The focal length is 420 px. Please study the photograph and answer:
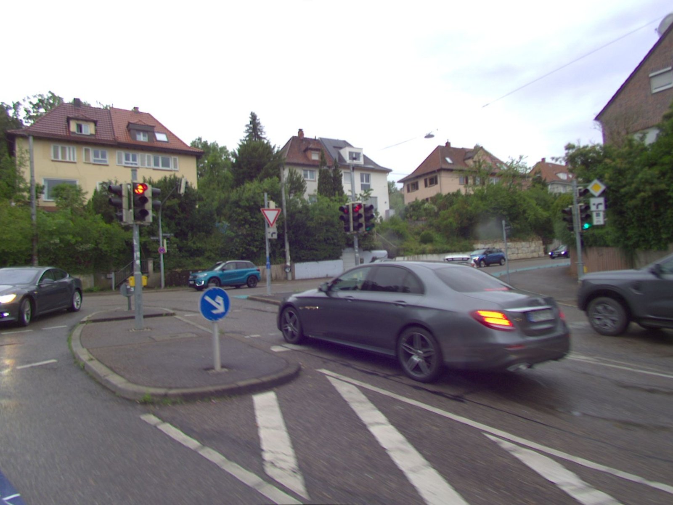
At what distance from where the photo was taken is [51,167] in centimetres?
3348

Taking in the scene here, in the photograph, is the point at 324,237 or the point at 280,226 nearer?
the point at 280,226

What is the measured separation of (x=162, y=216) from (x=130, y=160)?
10.3 metres

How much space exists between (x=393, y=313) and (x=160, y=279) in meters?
26.9

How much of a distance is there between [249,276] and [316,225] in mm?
13579

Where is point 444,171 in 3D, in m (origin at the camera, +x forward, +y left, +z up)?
(59.77, -15.02, 11.07)

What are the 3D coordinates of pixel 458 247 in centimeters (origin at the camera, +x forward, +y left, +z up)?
(4791, -1359, 51)

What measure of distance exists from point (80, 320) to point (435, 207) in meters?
54.9

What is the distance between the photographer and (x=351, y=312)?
6.14 metres

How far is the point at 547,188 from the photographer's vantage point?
65.4 metres

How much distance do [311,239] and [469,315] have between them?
3203 centimetres

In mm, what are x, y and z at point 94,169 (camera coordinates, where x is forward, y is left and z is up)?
(35388, 21197, 7016)

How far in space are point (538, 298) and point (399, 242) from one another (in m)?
40.6

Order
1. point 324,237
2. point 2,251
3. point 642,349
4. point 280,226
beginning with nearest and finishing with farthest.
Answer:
1. point 642,349
2. point 2,251
3. point 280,226
4. point 324,237

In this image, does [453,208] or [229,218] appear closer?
[229,218]

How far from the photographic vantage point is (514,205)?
53.8 m

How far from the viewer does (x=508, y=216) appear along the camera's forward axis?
2132 inches

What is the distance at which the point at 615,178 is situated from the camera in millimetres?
15265

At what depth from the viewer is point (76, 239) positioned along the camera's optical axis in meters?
25.1

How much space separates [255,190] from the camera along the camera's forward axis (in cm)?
3358

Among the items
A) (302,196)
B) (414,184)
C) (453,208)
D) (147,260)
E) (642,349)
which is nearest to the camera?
(642,349)

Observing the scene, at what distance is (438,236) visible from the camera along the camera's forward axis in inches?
1872

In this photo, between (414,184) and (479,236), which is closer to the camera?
(479,236)
